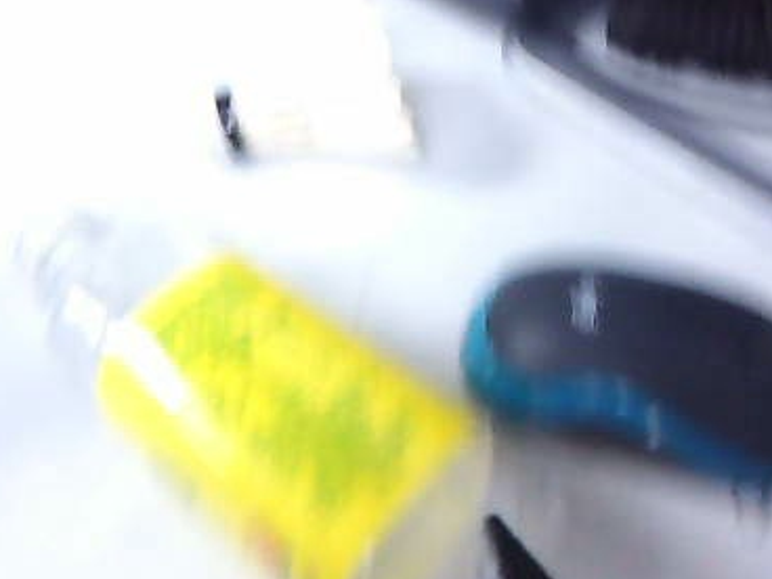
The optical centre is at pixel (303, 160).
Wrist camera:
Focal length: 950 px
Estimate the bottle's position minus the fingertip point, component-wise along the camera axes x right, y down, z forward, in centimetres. [0.7, 2.7, 11.8]
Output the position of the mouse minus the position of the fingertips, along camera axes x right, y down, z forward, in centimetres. [9.7, 1.8, 14.8]
